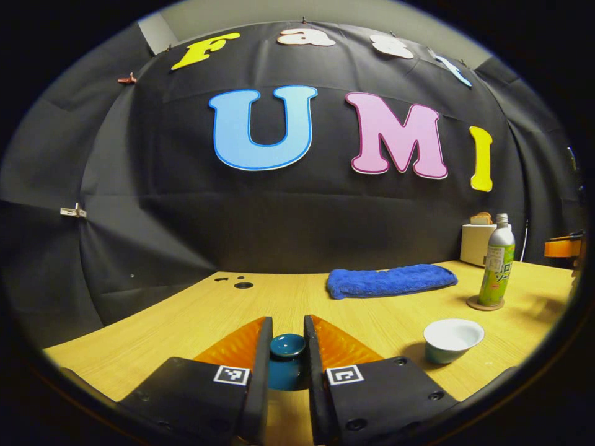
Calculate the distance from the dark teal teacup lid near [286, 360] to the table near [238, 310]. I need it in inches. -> Looks like 12.1 inches.
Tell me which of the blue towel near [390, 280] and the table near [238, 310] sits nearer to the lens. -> The table, I think.
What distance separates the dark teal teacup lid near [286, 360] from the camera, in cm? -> Estimated at 9.5 centimeters.
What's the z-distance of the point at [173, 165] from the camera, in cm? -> About 51.6 centimeters.
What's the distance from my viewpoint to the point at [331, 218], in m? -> The camera is 0.591 meters from the point at [331, 218].
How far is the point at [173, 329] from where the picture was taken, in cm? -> I'd estimate 23.6 centimeters.
